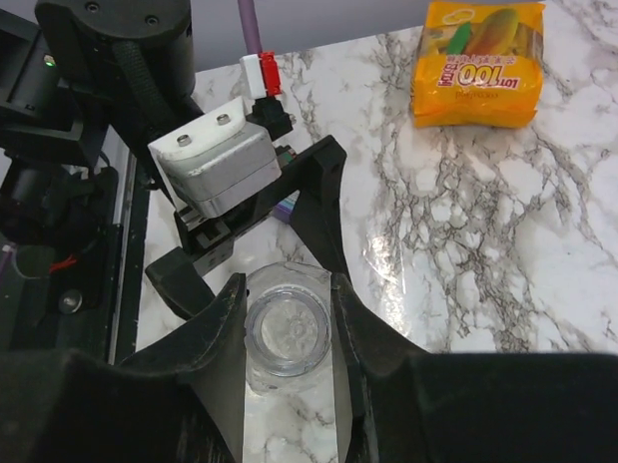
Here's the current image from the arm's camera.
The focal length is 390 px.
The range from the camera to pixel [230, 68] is 58.7 centimetres.
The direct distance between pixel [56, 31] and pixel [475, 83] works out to 38.3 centimetres.
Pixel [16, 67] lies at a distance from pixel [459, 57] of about 40.5 centimetres.
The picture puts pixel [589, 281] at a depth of 38.2 centimetres.
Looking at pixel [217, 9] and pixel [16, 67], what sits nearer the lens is pixel [16, 67].
